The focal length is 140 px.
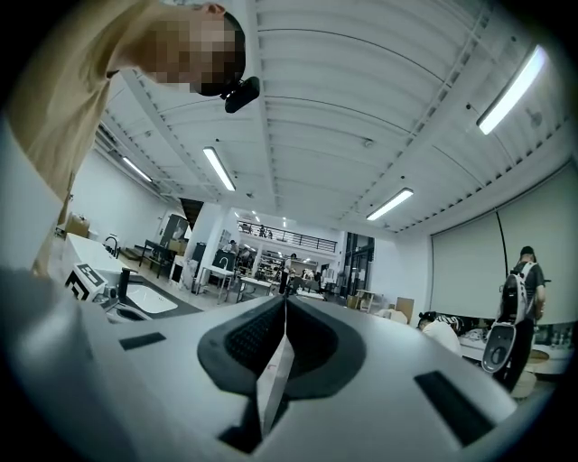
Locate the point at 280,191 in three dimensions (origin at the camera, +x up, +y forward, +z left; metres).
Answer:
(0.906, 3.228, 0.180)

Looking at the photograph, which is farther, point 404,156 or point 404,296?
point 404,296

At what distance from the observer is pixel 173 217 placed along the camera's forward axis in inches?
162.22

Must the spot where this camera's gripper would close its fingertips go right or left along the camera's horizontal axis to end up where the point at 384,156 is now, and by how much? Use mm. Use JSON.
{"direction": "right", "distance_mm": 1392}

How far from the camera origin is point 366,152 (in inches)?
63.87

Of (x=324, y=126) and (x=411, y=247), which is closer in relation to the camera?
(x=324, y=126)

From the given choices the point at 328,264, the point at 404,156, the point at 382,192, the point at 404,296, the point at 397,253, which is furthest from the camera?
the point at 328,264

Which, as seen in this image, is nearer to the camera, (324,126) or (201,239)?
(324,126)

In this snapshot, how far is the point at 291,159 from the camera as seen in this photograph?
2140 mm

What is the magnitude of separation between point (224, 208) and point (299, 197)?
2.369 meters

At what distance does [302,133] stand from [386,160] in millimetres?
1273

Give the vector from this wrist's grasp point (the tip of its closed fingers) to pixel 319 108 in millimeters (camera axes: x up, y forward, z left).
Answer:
(1438, 1134, -368)

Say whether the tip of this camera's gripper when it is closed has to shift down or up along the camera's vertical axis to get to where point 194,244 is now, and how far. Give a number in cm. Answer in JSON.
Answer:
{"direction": "down", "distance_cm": 45.9}

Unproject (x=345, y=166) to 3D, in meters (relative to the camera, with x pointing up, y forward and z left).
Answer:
(1.019, 2.003, -0.937)

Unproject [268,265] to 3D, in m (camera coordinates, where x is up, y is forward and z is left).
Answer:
(-1.296, 4.662, 0.674)

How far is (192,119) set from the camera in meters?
1.541

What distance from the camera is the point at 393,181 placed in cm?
190.5

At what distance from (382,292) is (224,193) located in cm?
604.4

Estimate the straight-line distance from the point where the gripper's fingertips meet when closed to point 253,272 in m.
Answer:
4.710

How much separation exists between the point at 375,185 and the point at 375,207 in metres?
0.913

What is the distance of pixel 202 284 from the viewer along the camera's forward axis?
3.256m

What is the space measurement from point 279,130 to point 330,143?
0.731 meters

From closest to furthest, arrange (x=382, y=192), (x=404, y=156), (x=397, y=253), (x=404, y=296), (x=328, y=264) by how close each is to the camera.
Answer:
(x=404, y=156), (x=382, y=192), (x=404, y=296), (x=397, y=253), (x=328, y=264)

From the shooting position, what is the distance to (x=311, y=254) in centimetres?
489.3

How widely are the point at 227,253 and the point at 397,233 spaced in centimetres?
528.3

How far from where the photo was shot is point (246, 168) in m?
2.592

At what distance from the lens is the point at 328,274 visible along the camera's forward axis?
506.8 centimetres
